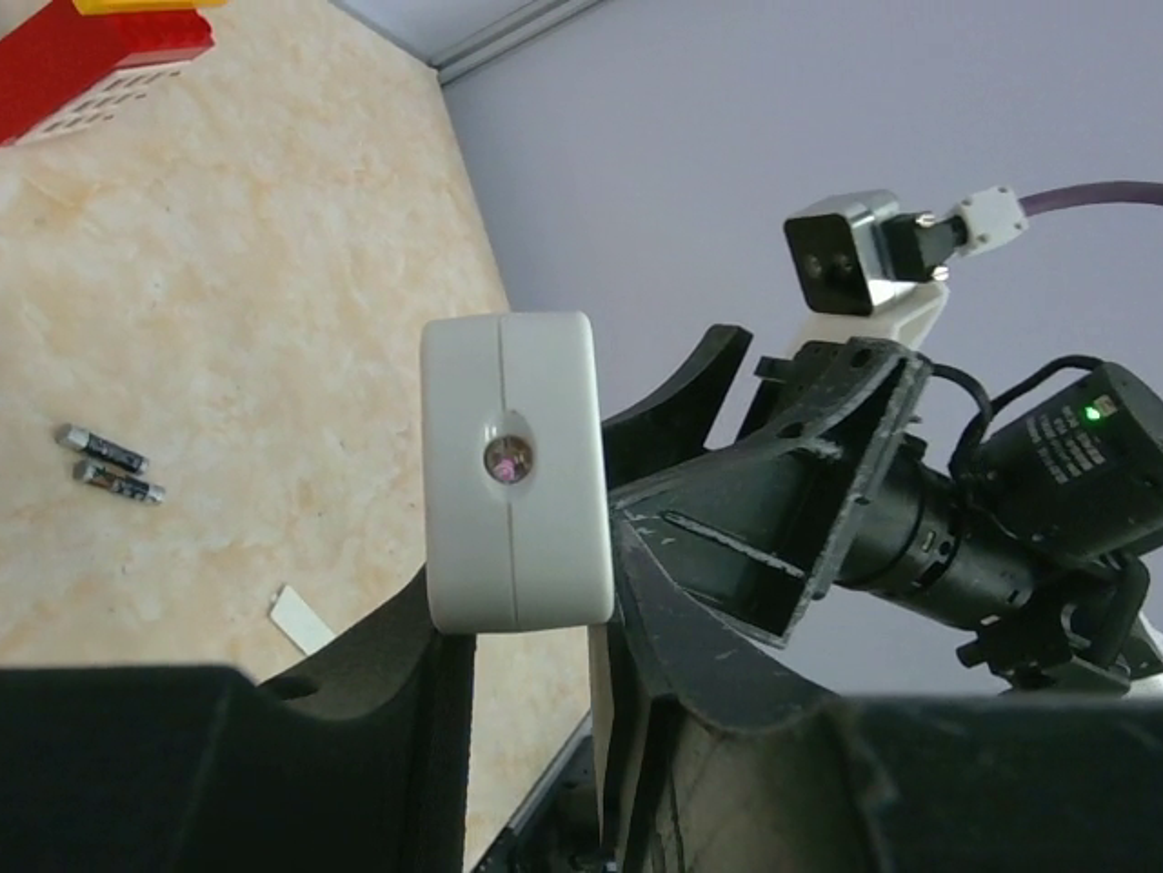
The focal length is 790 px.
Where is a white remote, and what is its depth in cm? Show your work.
Position in the image: (518, 550)
Edge pixels: (503, 316), (523, 630)
Apparent size = sqrt((523 - 503)^2 + (630 - 316)^2) = 315 px
Actual size: about 3.7 cm
Depth = focal length * actual size / apparent size = 790 * 3.7 / 315 = 9.3 cm
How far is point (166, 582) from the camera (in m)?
0.383
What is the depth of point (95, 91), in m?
0.350
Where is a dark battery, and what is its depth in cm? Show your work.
Position in the image: (75, 437)
Edge pixels: (59, 431), (146, 469)
Apparent size = sqrt((146 - 59)^2 + (469 - 431)^2) = 95 px
Actual size: about 4.1 cm
Depth = focal length * actual size / apparent size = 790 * 4.1 / 95 = 34.1 cm
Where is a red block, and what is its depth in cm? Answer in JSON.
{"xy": [48, 62], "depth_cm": 33.9}
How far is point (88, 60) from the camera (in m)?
0.336
